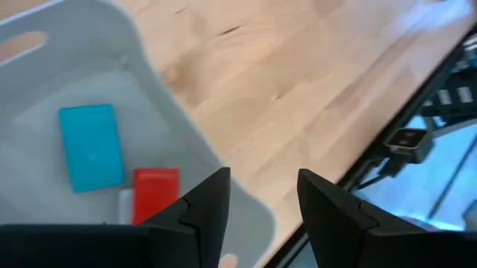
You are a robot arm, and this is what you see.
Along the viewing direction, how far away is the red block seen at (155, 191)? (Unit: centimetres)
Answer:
18.5 centimetres
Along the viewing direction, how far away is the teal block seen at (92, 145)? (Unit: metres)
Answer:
0.176 metres
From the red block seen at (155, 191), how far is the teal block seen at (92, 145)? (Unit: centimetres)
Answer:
5.7 centimetres
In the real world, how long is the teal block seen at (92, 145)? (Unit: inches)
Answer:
2.4 inches
